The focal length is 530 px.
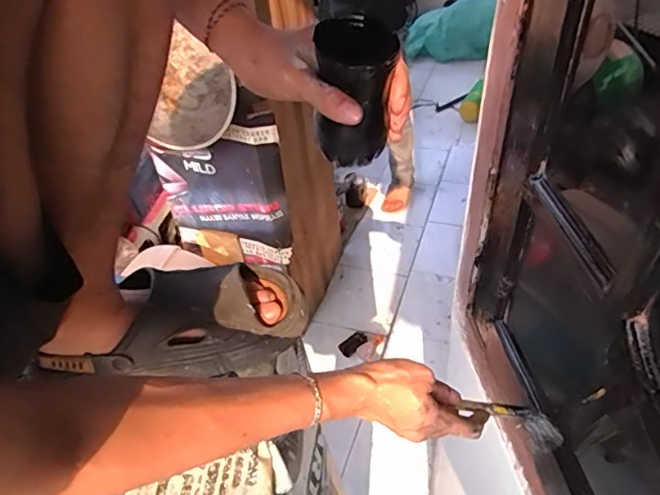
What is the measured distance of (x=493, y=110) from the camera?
20.29 inches

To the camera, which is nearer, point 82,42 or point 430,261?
point 82,42

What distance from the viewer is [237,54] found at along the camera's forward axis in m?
0.419

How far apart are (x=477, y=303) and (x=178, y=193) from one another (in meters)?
1.086

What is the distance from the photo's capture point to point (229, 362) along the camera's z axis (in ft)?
1.693

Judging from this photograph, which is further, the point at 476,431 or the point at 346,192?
the point at 346,192

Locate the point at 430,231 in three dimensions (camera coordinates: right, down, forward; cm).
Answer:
(42.6, -6.3, 221.3)

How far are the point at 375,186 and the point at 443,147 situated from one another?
486mm

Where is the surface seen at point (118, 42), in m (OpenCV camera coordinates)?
(-0.125, -0.121, 0.333)

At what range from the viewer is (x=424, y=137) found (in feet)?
9.271

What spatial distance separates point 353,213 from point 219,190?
37.10 inches

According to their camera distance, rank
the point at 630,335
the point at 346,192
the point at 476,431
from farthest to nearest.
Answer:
1. the point at 346,192
2. the point at 476,431
3. the point at 630,335

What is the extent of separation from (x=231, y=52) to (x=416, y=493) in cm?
131.8

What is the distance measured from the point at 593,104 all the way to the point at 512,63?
1522 mm

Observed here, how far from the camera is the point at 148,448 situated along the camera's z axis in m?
0.325

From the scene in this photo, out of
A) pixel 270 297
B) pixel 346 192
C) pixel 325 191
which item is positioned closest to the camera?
pixel 270 297

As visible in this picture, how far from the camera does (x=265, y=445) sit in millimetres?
473

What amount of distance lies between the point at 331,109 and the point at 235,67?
3.90 inches

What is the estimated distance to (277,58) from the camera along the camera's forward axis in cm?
39.7

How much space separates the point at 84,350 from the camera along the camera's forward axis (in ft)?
1.627

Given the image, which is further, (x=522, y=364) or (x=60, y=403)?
(x=522, y=364)

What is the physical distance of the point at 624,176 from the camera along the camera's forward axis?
5.412 feet

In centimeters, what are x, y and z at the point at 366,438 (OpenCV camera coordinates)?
(10.9, 56.1, 151.5)
